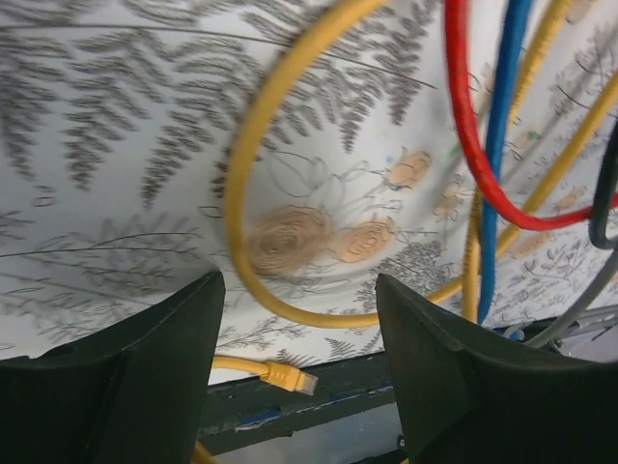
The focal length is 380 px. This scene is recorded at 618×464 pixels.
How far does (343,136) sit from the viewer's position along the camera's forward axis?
0.404ft

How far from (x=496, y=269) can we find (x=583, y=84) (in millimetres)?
137

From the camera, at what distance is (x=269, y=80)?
98 millimetres

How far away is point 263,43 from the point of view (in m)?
0.092

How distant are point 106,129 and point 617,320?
0.762 metres

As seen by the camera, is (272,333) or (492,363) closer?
(492,363)

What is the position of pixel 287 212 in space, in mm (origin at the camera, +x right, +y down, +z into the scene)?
(-5, -9, 138)

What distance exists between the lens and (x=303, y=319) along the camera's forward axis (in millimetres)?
192

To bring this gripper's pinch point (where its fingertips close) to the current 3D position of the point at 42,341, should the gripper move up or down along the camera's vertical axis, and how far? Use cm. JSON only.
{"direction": "down", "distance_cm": 2.1}

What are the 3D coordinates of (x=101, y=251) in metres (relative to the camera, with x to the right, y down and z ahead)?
(-0.063, 0.005, 0.119)

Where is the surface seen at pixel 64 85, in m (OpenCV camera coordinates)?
(-0.052, -0.033, 0.083)

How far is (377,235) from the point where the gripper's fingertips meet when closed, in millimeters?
46

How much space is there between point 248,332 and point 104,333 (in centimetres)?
10.9

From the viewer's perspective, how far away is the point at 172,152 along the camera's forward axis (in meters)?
0.104

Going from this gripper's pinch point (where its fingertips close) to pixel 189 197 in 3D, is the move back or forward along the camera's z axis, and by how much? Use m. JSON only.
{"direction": "back", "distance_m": 0.032}

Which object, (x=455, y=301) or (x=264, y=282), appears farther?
(x=455, y=301)

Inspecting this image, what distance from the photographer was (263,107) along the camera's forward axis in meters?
0.102

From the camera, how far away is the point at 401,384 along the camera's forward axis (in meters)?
0.112

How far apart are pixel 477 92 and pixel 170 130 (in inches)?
4.09

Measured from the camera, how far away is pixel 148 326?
0.090m

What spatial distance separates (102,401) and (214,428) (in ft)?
0.779

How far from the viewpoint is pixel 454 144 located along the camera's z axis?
0.483 ft

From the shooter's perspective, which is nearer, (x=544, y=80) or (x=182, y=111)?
(x=182, y=111)

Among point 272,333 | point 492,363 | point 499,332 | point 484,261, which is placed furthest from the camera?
point 499,332

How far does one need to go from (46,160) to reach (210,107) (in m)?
0.042

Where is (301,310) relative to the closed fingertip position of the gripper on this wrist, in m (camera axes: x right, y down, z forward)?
(0.002, 0.020, 0.041)

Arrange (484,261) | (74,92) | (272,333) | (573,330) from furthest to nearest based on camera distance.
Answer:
(573,330)
(272,333)
(484,261)
(74,92)
